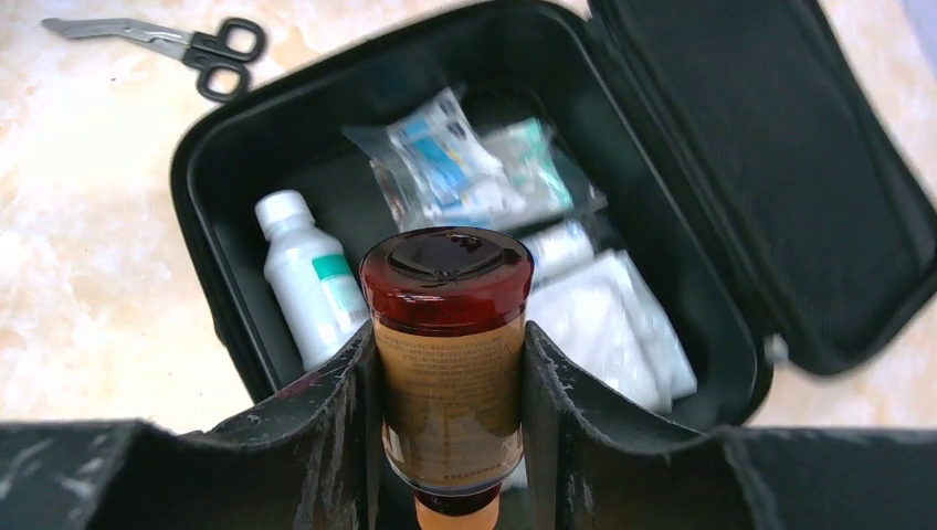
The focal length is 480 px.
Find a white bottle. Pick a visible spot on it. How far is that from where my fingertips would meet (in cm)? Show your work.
Where the fingertips would meet: pixel (456, 334), depth ≈ 14.9 cm
White bottle: pixel (307, 271), depth ≈ 25.7 cm
Forward = object depth - fingertip depth = 25.7 - 14.9 = 10.8 cm
Right of the fingertips ≈ -8.3 cm
Down from the fingertips ≈ -1.9 cm
Straight-line distance = √(forward² + right² + down²) = √(10.8² + (-8.3)² + (-1.9)²) = 13.8 cm
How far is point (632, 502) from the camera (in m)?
0.042
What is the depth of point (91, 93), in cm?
32.0
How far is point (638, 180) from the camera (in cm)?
25.9
